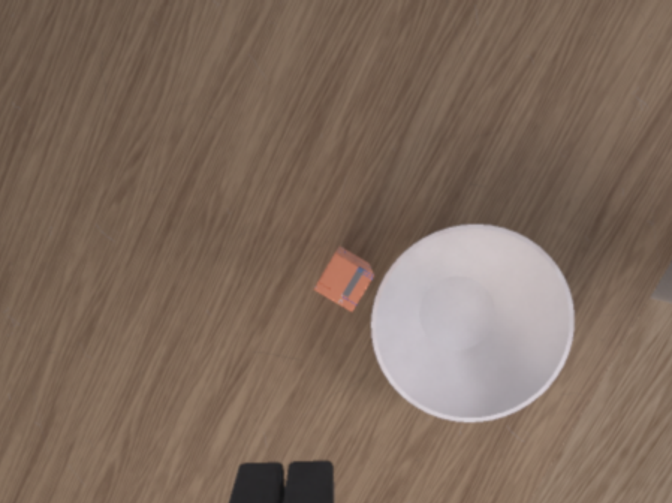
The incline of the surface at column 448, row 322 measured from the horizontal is 0 degrees.
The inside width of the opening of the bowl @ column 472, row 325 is 12.4 cm.
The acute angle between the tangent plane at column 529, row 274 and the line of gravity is 37 degrees.
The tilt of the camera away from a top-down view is 3 degrees.
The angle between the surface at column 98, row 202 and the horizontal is 0 degrees.
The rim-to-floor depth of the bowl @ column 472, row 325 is 4.4 cm.
